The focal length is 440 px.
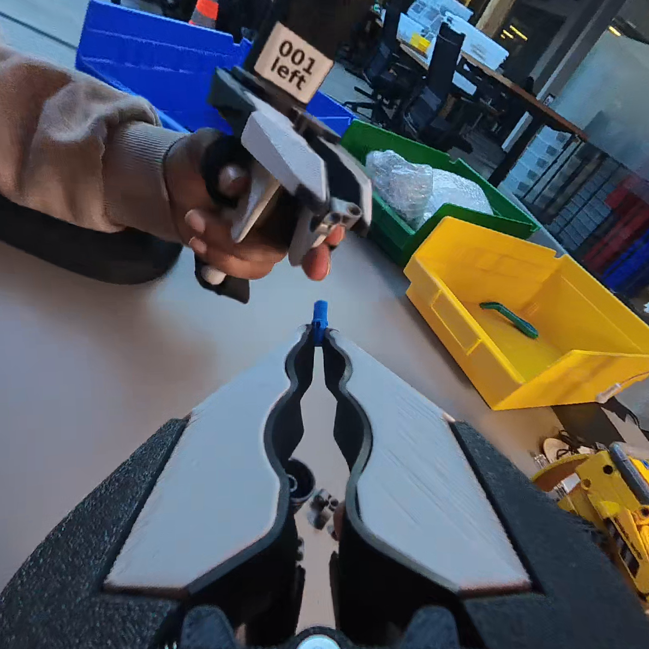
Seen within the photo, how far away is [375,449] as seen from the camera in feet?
0.280

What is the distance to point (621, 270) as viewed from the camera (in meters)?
4.590

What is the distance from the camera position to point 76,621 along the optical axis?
54 mm

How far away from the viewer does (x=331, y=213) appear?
0.177 meters

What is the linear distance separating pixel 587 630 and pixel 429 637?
0.84 inches

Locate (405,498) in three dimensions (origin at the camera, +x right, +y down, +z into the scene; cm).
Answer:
(1.4, 3.1, 7.4)

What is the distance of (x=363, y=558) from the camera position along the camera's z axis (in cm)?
6.7

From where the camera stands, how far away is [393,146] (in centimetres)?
73.7

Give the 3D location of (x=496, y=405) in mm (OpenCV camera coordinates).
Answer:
(174, 84, 435)

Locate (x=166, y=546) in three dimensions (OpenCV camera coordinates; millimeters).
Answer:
(-25, 35, 65)

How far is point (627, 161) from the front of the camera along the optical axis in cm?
476.7

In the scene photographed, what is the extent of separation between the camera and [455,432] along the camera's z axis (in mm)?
90

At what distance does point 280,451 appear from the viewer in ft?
0.310
